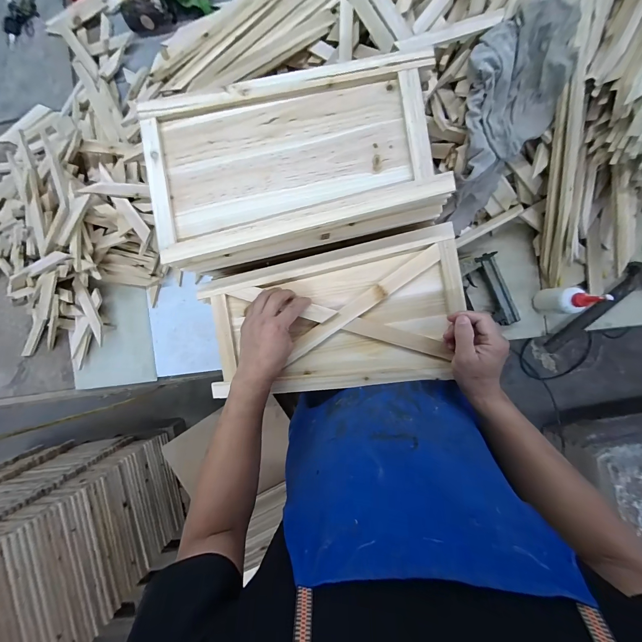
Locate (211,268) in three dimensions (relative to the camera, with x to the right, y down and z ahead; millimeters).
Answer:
(-202, -98, 530)

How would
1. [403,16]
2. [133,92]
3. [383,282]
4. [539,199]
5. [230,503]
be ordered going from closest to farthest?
[230,503] < [383,282] < [403,16] < [539,199] < [133,92]

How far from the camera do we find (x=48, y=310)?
2.449ft

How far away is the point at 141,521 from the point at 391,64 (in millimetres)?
1617

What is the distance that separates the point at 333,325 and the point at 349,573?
332 millimetres

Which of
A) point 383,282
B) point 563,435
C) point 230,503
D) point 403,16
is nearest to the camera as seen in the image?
point 230,503

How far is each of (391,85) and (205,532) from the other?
2.164ft

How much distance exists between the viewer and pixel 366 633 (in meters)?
0.291

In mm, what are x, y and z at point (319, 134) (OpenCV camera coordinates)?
(-3, -281, 431)

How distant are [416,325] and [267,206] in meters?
0.305

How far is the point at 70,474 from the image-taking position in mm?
1097

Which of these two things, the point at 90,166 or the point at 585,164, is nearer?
the point at 585,164

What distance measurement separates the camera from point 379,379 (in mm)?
486

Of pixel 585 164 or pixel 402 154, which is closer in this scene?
pixel 402 154

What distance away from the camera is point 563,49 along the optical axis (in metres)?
0.492

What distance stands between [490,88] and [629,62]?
9.60 inches

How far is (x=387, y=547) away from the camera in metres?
0.225

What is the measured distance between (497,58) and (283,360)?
24.99 inches

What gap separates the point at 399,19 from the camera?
0.547m

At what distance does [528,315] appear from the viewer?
2.172ft

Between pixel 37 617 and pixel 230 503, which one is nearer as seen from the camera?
pixel 230 503

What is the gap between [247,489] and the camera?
0.403 m

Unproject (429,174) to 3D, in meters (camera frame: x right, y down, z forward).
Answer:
(0.154, -0.207, 0.407)
